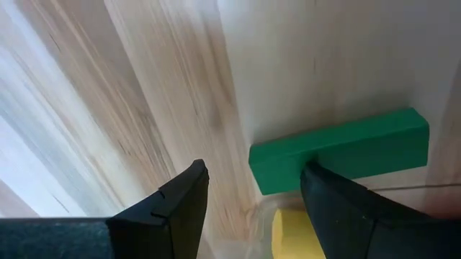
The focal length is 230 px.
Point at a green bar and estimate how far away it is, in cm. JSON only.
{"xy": [338, 150], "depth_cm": 9.5}
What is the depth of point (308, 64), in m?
0.085
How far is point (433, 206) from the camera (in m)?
0.119
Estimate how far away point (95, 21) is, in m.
0.084
